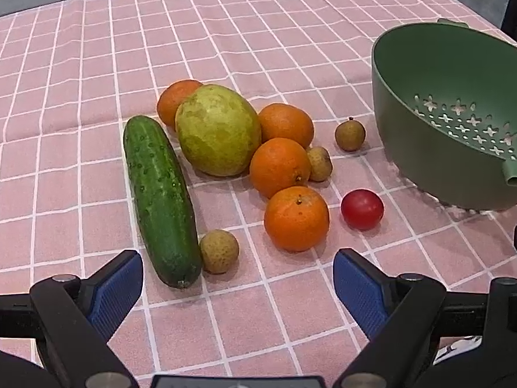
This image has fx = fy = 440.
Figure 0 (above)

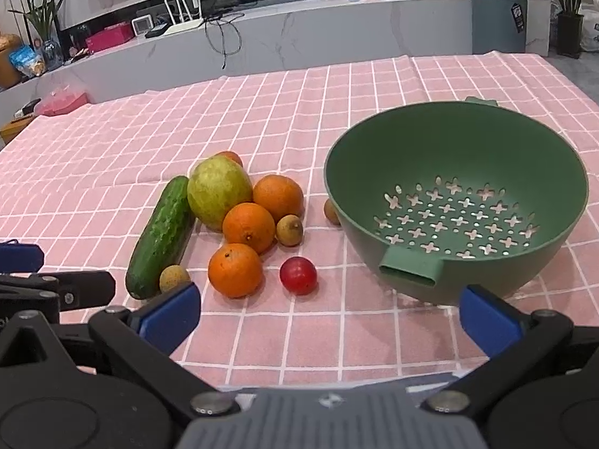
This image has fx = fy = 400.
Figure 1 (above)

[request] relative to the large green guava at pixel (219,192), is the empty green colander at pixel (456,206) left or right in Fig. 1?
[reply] right
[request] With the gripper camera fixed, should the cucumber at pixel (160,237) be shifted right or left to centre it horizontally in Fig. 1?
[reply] right
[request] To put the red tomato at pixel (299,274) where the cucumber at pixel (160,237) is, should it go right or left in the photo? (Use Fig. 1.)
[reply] left
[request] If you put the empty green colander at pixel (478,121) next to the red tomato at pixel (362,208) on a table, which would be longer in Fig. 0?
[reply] empty green colander
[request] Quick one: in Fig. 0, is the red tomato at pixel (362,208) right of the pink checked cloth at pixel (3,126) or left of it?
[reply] right
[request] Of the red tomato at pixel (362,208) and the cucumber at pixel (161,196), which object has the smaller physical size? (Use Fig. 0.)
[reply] red tomato
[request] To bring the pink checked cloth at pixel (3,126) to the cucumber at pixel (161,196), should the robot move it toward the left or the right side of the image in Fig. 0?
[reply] right
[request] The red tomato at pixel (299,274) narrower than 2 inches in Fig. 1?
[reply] Yes.
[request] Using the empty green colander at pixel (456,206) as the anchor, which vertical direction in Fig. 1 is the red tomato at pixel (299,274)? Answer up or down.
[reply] down
